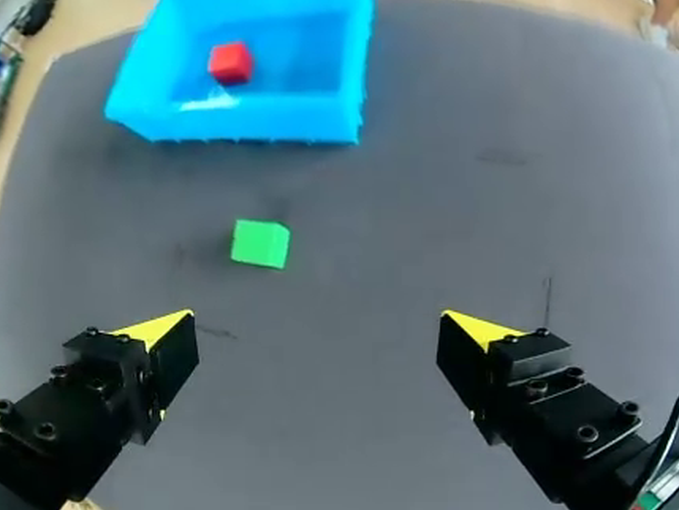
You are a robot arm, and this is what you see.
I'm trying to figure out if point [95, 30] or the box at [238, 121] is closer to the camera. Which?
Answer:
The box at [238, 121] is nearer the lens.
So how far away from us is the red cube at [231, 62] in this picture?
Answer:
Around 24.9 cm.
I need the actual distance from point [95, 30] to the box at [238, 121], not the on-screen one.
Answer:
Roughly 244.7 cm in a straight line.
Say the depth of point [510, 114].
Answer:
I'd estimate 23.0 cm.
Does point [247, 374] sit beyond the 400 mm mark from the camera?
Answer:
no
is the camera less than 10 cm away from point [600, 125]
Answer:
no
